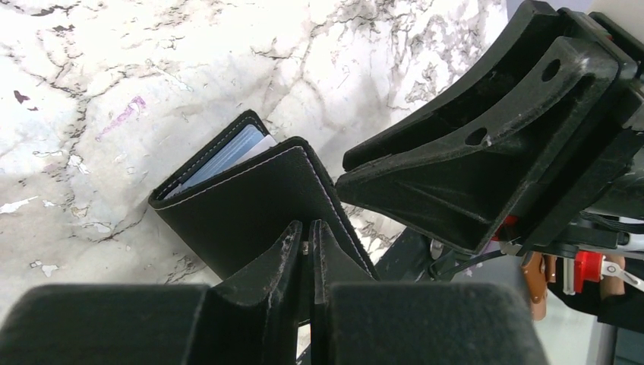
distance camera to the surface at [146, 168]: 0.152 m.
camera range to the surface at [146, 274]: 0.155 m.
range to the surface at [35, 138]: 0.123 m.
the surface at [265, 106] depth from viewpoint: 0.196 m.
the surface at [29, 94] z-depth: 0.121 m.
more distant of the surface at [423, 223] / the surface at [244, 228]: The surface at [423, 223].
distance between the surface at [29, 94] and the surface at [35, 138]: 0.016 m.
